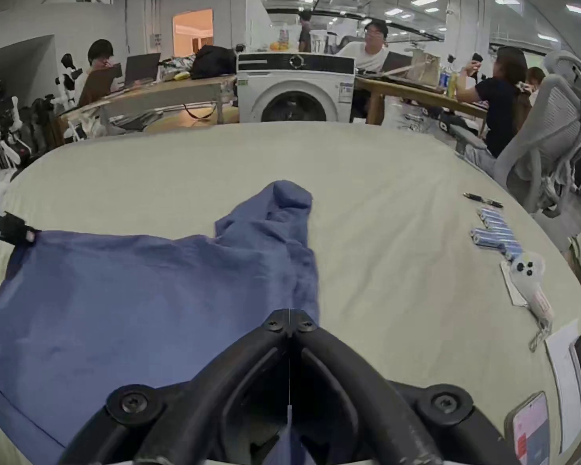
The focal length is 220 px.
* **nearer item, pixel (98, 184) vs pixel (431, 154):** pixel (98, 184)
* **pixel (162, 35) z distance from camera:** 3.531 m
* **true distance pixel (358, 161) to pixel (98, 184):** 0.656 m
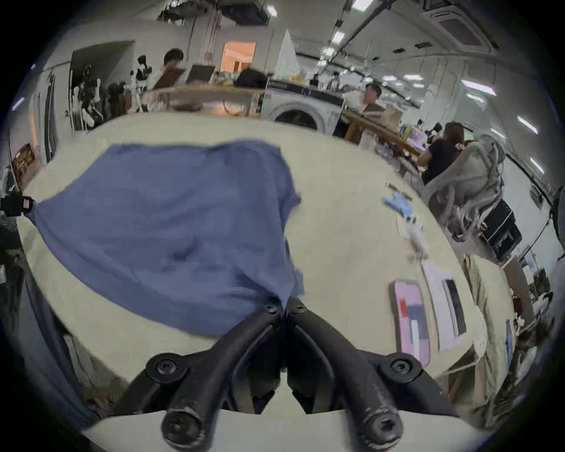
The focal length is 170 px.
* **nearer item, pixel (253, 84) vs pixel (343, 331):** pixel (343, 331)
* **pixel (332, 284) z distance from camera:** 0.223 m
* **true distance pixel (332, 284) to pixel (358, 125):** 1.299 m
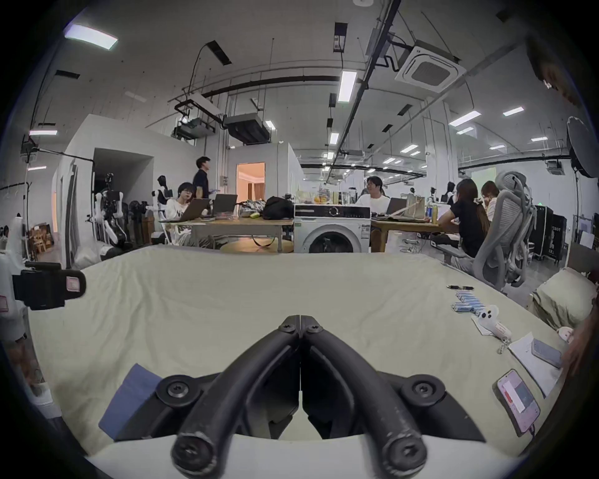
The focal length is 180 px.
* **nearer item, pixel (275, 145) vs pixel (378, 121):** pixel (275, 145)
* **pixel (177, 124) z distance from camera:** 4.038 m
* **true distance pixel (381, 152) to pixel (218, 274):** 9.142 m
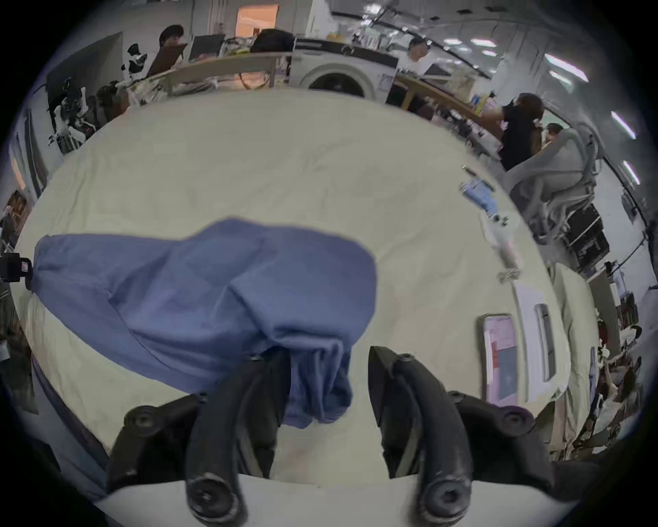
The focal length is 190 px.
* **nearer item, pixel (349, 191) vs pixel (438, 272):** pixel (438, 272)
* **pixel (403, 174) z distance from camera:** 0.310 m
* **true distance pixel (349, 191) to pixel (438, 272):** 0.157 m
